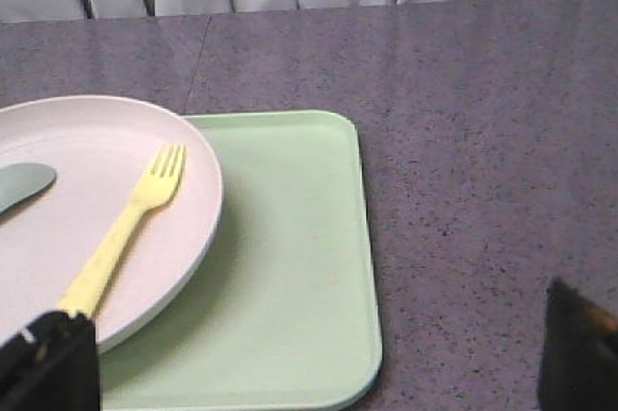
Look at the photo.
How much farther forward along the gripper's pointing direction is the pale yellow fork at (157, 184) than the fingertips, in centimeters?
Something like 34.1cm.
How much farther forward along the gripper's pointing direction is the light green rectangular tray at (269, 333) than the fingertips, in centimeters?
Something like 22.5cm.
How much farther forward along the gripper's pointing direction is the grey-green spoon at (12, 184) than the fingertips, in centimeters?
Something like 34.7cm.
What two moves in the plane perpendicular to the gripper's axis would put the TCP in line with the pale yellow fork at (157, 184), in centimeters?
The sideways and vertical offset from the gripper's axis to the pale yellow fork at (157, 184) is 10.1cm to the left and 11.0cm down.
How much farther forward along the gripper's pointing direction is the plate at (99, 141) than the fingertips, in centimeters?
Something like 37.8cm.
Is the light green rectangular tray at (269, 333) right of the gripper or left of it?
Left, as far as I can tell.
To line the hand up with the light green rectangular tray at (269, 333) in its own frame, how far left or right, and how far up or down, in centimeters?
You'd move 2.0cm to the left and 14.8cm down.
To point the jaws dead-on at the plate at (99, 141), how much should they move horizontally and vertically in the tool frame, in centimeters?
To center the plate at (99, 141) on the tool axis, the gripper moves 14.7cm to the left and 9.3cm down.
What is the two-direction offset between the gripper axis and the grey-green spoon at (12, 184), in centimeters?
The gripper should go 19.9cm to the left and 11.3cm down.
